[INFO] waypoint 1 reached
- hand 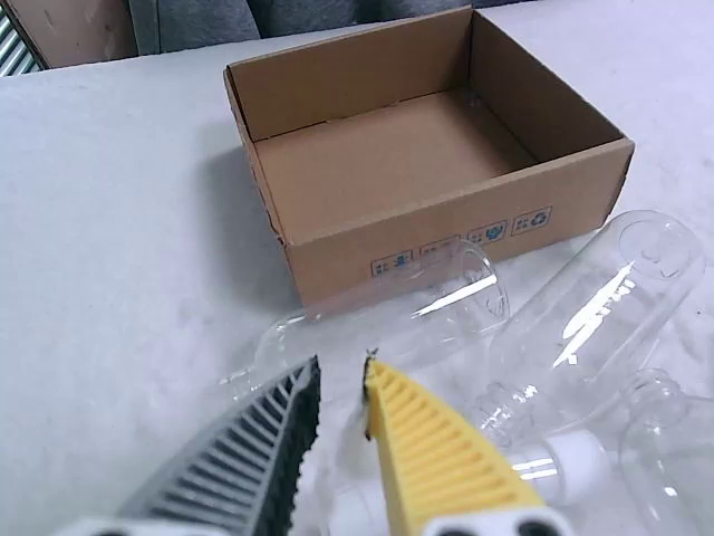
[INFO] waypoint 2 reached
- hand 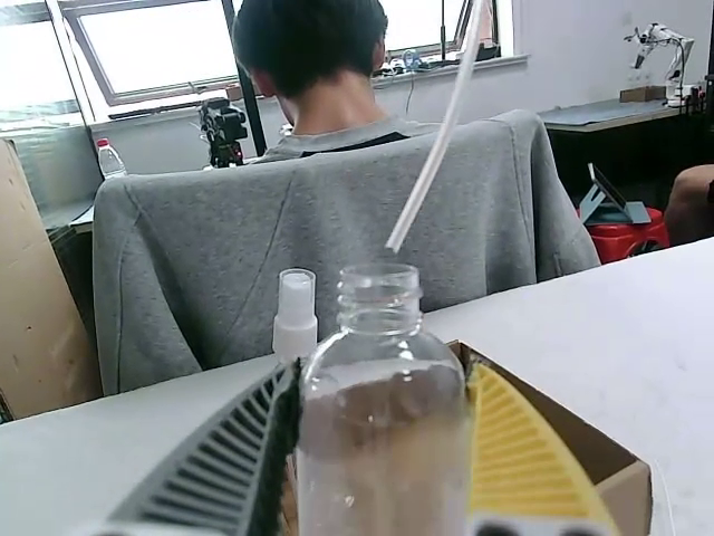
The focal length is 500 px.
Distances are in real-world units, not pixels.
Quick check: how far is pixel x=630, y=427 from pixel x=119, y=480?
around 38.4 cm
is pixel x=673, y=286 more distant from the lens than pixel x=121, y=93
nope
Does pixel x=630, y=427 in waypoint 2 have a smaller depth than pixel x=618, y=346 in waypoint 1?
nope
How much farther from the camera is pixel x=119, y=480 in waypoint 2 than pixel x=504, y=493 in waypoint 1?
30.7 cm
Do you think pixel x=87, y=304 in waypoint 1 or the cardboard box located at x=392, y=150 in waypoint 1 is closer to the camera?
pixel x=87, y=304 in waypoint 1
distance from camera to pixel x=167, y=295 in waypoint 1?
around 24.5 cm
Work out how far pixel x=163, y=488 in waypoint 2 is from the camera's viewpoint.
around 7.9 cm
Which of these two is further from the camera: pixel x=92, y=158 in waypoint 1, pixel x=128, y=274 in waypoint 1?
pixel x=92, y=158 in waypoint 1
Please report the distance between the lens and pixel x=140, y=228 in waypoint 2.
around 50.3 cm
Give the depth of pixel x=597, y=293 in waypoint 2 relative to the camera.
around 53.6 cm
